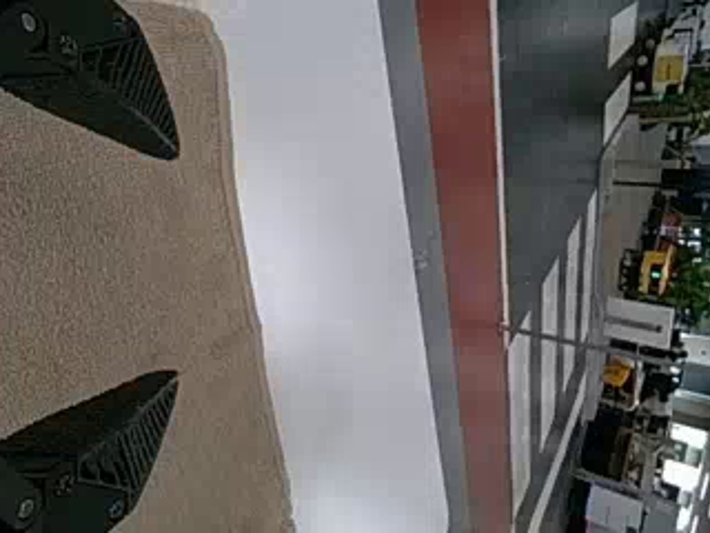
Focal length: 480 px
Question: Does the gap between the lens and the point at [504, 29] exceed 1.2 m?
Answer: yes

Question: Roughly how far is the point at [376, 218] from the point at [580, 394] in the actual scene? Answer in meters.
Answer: 7.38 m

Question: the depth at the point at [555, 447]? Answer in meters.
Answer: 5.94 m

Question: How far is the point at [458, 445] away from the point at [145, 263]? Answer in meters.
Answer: 3.31 m

